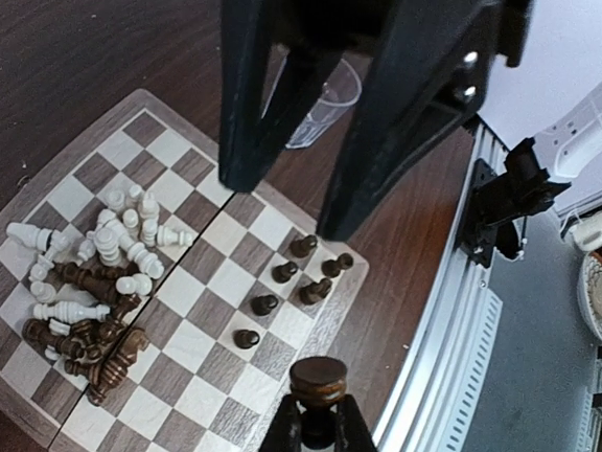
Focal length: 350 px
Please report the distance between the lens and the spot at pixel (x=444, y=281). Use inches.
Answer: 16.0 inches
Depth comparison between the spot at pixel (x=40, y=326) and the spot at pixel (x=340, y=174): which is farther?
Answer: The spot at pixel (x=40, y=326)
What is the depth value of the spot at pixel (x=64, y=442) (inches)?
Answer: 6.9 inches
